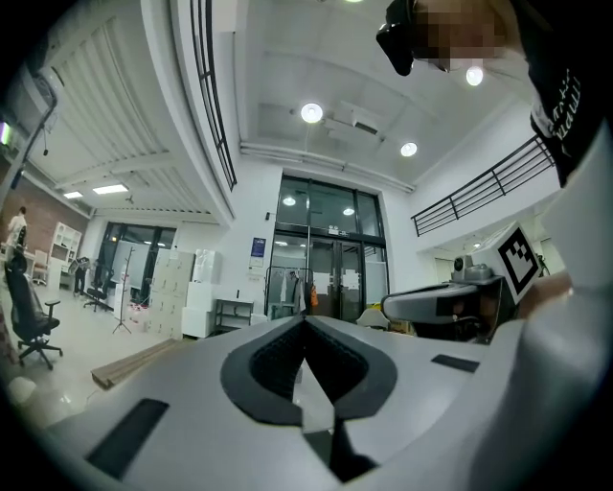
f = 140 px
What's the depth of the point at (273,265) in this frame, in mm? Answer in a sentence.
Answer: In camera coordinates, the point at (273,265) has a depth of 3420 mm.
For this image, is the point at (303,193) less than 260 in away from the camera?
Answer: yes
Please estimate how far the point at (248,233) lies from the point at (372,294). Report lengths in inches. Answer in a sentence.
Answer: The vector from the point at (248,233) to the point at (372,294) has a length of 144.0 in.
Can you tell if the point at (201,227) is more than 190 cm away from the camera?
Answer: yes
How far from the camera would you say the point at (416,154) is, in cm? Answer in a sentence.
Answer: Relative to the camera, the point at (416,154) sits at a depth of 360.9 cm.
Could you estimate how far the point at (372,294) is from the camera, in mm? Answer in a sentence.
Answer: The estimated depth of the point at (372,294) from the camera is 3761 mm.
